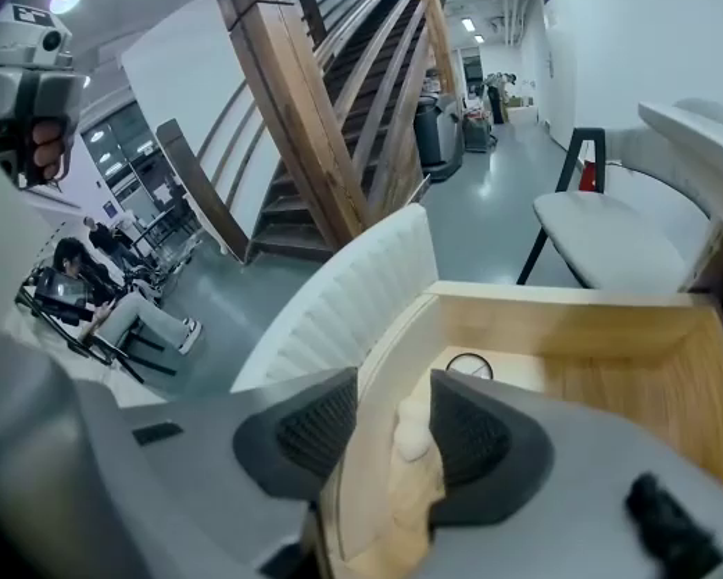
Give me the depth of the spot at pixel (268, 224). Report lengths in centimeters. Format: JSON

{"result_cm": 182}

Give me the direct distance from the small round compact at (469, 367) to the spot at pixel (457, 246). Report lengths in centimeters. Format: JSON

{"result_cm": 103}

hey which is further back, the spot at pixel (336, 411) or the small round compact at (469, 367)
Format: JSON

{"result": "small round compact at (469, 367)"}

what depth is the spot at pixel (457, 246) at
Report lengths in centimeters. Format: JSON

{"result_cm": 107}

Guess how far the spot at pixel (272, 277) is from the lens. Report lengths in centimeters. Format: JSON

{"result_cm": 152}

